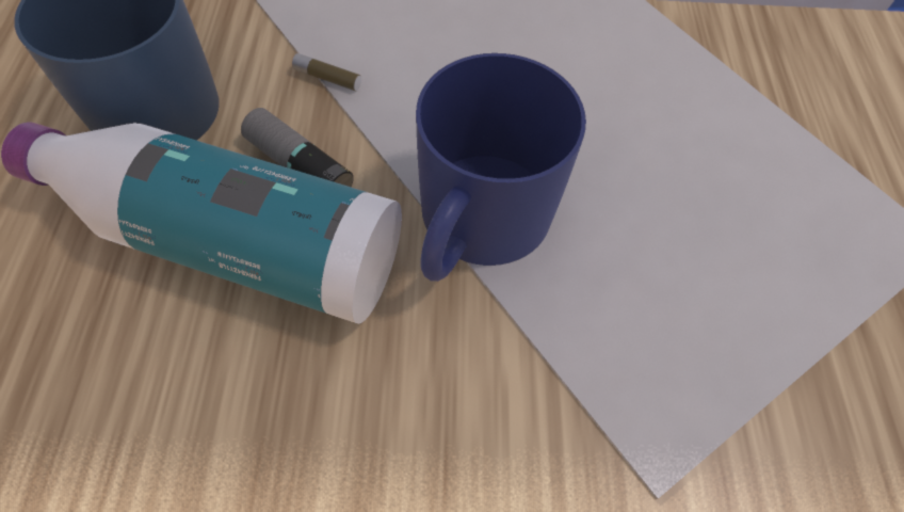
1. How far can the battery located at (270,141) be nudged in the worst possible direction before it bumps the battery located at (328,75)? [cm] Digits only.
4.1
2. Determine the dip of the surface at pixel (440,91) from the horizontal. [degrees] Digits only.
90
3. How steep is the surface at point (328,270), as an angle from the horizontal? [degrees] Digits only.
45
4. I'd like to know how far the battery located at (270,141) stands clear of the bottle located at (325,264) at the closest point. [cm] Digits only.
1.0
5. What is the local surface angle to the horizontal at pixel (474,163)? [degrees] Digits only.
0
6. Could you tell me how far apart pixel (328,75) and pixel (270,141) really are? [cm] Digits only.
6.6
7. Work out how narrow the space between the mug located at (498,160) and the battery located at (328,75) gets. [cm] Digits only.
7.9
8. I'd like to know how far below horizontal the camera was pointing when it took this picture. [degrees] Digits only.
61
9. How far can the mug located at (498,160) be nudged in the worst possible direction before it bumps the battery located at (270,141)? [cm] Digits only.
3.9
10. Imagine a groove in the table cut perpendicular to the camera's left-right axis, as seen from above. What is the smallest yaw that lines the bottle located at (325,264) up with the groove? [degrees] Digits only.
75
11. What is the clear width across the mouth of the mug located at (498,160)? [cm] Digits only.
7.3
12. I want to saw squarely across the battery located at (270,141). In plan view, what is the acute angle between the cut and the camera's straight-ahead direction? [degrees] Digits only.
40
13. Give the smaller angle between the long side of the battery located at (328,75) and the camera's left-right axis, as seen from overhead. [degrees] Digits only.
23
